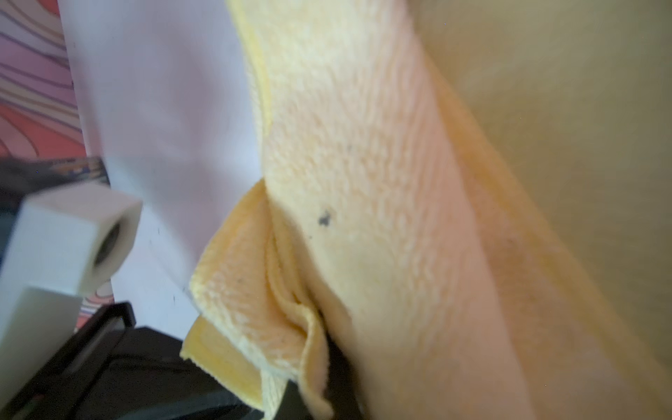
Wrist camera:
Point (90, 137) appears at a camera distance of 327 millimetres.
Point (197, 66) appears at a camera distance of 130 millimetres.
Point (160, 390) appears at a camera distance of 111 millimetres.
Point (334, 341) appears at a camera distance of 73 millimetres.
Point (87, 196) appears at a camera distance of 89 millimetres.
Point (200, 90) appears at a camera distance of 132 millimetres.
